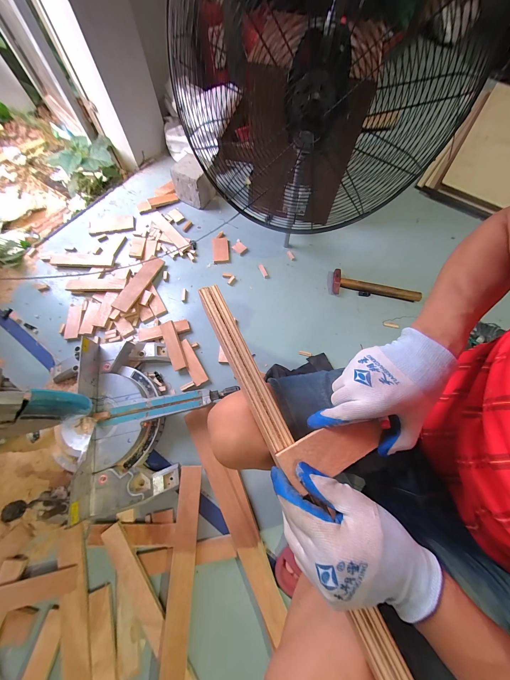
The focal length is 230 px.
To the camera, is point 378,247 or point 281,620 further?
point 378,247

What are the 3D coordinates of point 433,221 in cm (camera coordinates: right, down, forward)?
(82.4, -54.8, 105.4)

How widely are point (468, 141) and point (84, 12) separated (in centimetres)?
157.3

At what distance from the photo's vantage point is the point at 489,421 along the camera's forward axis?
0.267 metres

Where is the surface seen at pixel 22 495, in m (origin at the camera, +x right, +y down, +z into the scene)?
(-0.700, 0.470, 0.689)

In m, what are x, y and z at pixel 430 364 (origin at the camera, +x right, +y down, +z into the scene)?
(0.202, 0.028, 0.264)

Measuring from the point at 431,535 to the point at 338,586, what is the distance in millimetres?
254

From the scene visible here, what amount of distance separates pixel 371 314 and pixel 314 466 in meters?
0.814

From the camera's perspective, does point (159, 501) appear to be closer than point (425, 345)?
No

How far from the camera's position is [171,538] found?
0.649m

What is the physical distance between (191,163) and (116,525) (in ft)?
4.509

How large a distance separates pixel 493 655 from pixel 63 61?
1.792 m

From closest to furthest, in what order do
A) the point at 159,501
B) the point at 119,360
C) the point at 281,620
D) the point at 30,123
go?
1. the point at 281,620
2. the point at 159,501
3. the point at 119,360
4. the point at 30,123

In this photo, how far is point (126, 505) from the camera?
0.607m

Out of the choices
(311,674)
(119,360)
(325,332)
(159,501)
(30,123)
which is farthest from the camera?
(30,123)

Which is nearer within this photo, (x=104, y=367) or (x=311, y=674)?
(x=311, y=674)

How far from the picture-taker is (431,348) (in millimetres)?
270

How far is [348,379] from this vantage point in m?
0.298

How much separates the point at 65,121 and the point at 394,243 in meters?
1.940

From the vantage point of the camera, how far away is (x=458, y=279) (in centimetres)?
30.8

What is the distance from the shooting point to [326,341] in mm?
905

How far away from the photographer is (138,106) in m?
1.020

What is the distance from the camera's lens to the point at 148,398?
71.7cm
